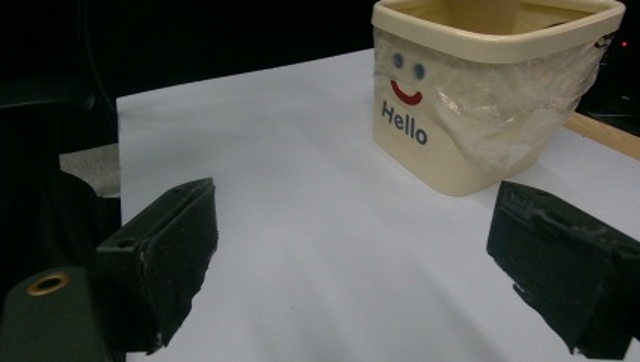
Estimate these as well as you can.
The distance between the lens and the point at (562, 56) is 0.249 meters.
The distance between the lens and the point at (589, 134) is 0.427 meters.
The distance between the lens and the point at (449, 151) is 0.290 meters.
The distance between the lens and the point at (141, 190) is 0.335 meters.
